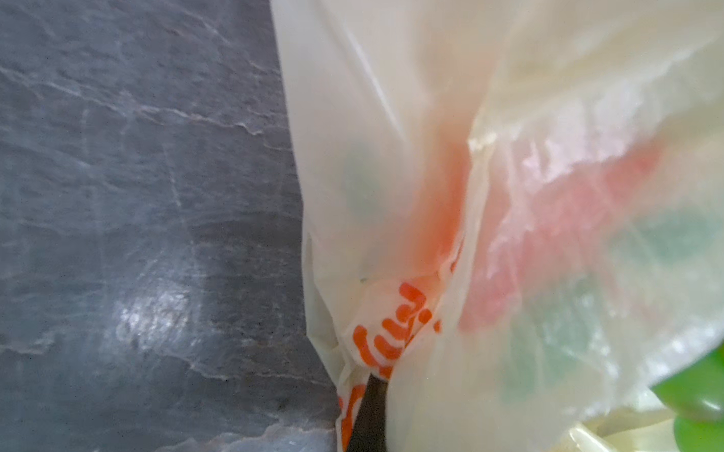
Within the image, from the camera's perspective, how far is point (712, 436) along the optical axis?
0.329ft

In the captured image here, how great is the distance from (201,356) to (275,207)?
41 millimetres

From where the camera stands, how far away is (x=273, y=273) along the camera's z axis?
97 mm

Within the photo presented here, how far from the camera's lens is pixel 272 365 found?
0.10m

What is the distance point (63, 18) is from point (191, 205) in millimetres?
45

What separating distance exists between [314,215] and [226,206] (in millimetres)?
22

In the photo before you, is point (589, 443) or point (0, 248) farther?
point (589, 443)

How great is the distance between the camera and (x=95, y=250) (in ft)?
0.28

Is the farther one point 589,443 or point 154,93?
point 589,443

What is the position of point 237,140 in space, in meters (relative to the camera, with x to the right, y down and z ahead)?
(-0.031, -0.021, 0.088)

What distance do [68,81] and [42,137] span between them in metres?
0.01

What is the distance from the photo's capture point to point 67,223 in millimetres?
85

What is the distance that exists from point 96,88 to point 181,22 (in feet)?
0.08

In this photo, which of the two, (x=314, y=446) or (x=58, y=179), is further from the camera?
(x=314, y=446)

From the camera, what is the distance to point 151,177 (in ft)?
0.28

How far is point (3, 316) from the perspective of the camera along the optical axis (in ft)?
0.28

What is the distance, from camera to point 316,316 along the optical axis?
0.333ft

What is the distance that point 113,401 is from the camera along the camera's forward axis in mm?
95

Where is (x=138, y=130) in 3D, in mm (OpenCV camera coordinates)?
(-52, -21, 83)

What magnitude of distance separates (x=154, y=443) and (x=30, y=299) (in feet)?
0.15

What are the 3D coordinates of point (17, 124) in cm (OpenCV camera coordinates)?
(-7.3, -2.1, 7.9)
